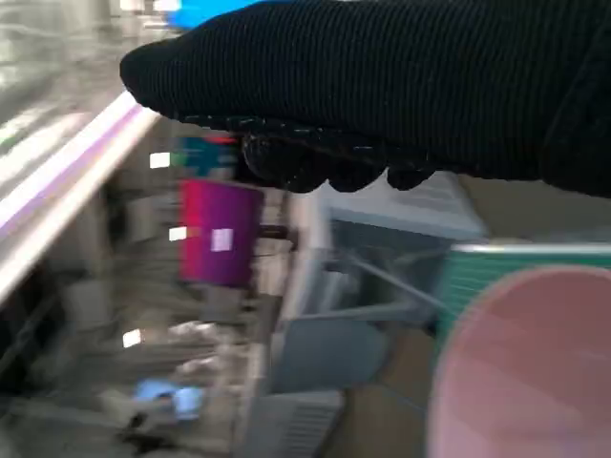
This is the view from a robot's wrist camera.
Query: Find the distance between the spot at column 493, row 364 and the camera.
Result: 21 cm
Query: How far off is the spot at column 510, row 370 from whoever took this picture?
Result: 20 cm
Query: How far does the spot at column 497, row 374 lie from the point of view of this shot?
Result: 20 cm
